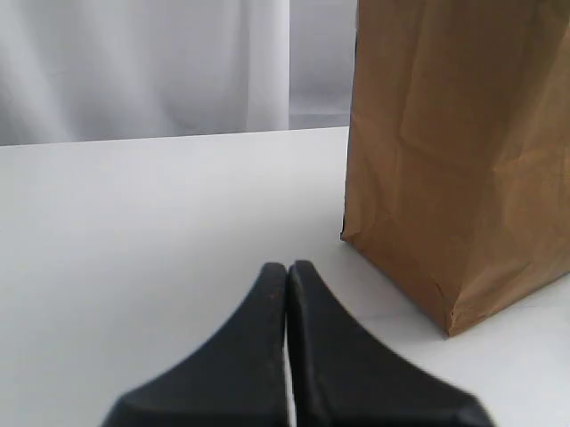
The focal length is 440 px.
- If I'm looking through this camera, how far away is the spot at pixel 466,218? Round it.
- Its depth is about 0.28 meters.
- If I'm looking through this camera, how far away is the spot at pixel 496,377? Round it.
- Its depth is about 0.30 meters.
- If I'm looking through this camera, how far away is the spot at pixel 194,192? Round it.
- Its depth is about 0.51 meters.
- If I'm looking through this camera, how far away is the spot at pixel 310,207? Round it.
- Its depth is about 0.48 meters.
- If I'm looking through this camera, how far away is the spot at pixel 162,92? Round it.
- Its depth is about 0.66 meters.
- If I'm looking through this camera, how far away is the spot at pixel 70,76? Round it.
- Its depth is about 0.64 meters.
